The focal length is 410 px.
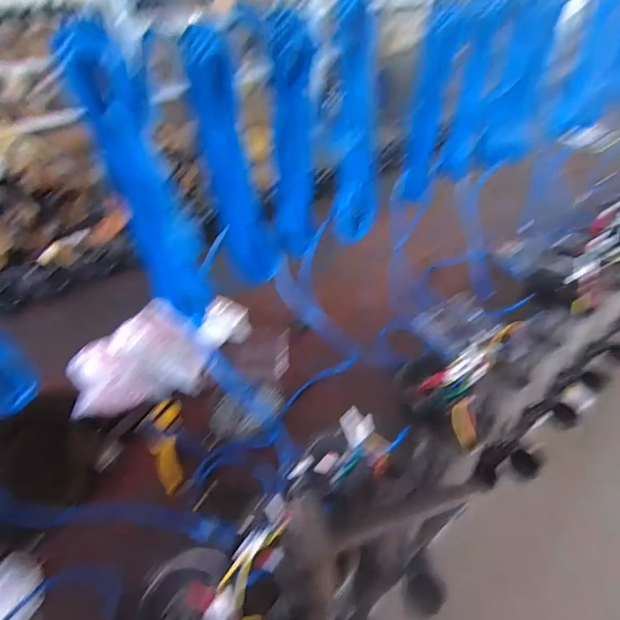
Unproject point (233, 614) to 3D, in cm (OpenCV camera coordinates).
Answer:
(-7.2, 28.9, 39.3)

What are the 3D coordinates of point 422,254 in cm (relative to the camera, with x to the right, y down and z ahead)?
(30.0, -15.0, 110.6)

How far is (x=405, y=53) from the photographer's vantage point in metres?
0.734

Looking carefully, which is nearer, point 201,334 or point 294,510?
point 294,510

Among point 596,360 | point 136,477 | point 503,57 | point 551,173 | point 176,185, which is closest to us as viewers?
point 176,185

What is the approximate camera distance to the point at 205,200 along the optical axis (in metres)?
0.542

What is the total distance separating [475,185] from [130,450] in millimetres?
972

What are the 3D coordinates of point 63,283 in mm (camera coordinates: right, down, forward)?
(-702, -75, 1177)

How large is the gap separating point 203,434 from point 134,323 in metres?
0.345

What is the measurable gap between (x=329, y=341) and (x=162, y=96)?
565 millimetres

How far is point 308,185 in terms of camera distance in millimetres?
644

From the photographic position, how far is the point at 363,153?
25.66 inches

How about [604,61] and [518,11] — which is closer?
[518,11]

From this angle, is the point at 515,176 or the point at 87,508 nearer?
the point at 87,508

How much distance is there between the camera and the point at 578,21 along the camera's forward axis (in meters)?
1.047

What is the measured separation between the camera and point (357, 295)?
1131 mm

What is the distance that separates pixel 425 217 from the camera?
3.522ft

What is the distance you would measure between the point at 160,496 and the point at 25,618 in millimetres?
223

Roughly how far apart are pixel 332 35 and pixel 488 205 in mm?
1025

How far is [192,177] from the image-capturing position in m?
0.511

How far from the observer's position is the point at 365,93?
1.982ft

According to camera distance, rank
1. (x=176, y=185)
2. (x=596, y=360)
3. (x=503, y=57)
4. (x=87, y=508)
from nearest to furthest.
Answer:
(x=176, y=185), (x=87, y=508), (x=503, y=57), (x=596, y=360)

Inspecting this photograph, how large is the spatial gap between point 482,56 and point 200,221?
0.641 metres
